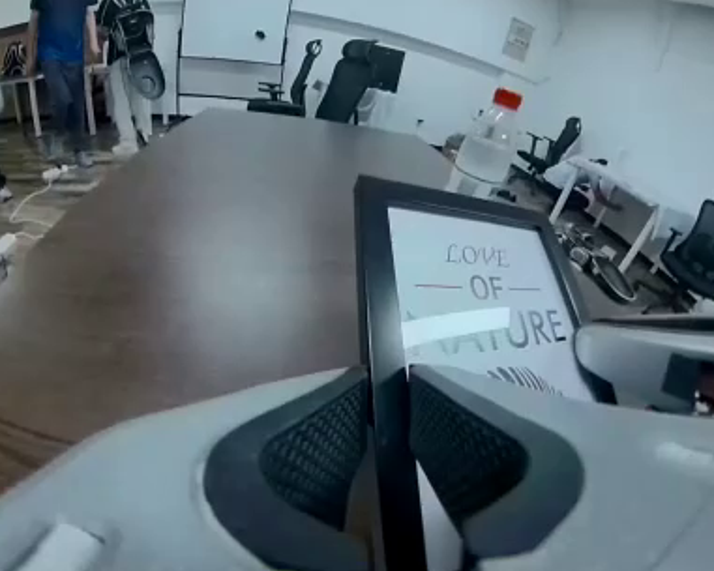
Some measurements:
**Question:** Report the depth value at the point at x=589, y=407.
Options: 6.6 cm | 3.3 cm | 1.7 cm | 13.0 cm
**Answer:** 6.6 cm

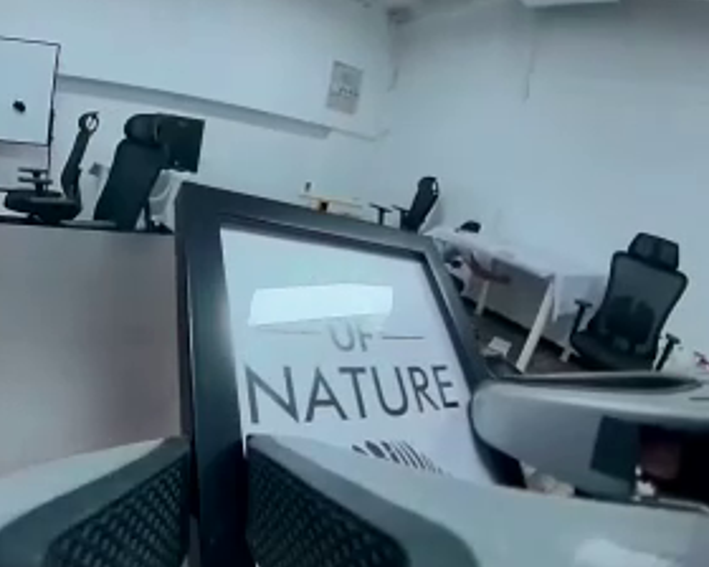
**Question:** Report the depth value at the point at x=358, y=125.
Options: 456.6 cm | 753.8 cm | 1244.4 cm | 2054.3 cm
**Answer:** 456.6 cm

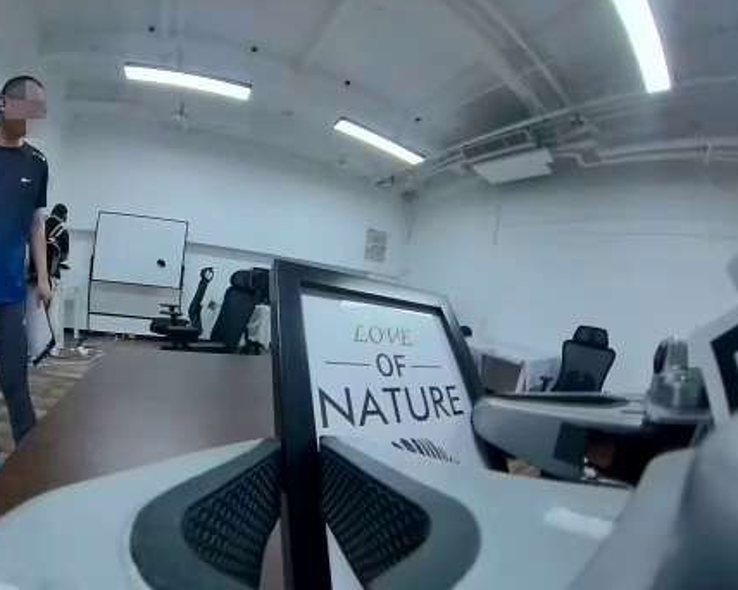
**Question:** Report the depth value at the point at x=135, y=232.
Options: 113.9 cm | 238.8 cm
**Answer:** 238.8 cm

